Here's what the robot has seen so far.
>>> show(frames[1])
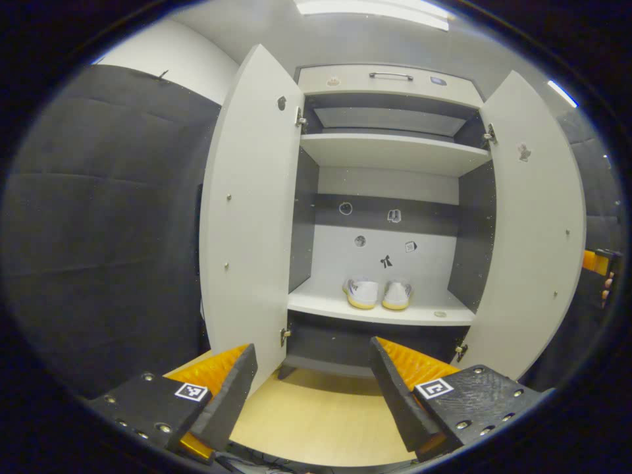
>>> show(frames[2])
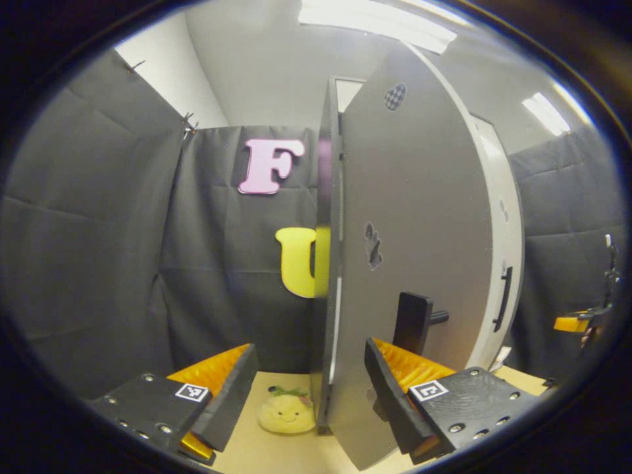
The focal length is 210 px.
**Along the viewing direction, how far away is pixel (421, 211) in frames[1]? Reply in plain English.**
Maybe 26.6 inches.

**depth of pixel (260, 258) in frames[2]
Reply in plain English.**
That's 28.7 inches.

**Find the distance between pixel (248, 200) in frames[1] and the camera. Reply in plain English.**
Looks like 12.1 inches.

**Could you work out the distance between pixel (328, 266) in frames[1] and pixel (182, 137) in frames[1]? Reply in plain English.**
Estimated: 40.2 inches.

